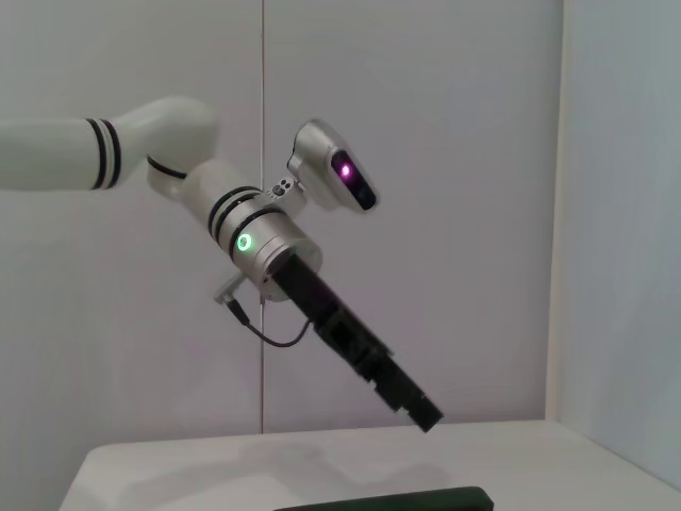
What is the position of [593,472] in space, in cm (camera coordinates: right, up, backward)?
(27.4, -24.0, -72.8)

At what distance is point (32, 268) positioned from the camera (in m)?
0.753

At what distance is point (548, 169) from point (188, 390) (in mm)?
545

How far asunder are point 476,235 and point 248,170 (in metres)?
0.308

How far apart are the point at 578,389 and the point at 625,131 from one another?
1.105ft

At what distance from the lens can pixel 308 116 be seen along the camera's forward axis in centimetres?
78.4

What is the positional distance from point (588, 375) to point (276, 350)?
1.330 feet

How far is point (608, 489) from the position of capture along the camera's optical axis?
0.687m

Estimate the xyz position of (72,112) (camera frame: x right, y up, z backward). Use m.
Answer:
(-0.312, 0.165, -0.739)

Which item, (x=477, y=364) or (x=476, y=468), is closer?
(x=476, y=468)

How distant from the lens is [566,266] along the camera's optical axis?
0.862m

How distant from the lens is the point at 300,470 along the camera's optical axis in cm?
70.0

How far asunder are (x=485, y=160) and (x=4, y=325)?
2.028 feet

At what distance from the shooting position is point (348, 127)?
79.6cm

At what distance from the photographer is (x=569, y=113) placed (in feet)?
2.765

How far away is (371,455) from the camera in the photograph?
29.46 inches

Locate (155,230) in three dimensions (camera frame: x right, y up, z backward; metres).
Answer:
(-0.229, 0.032, -0.771)

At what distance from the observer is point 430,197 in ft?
2.726

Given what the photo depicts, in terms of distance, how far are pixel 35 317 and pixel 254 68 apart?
1.273ft
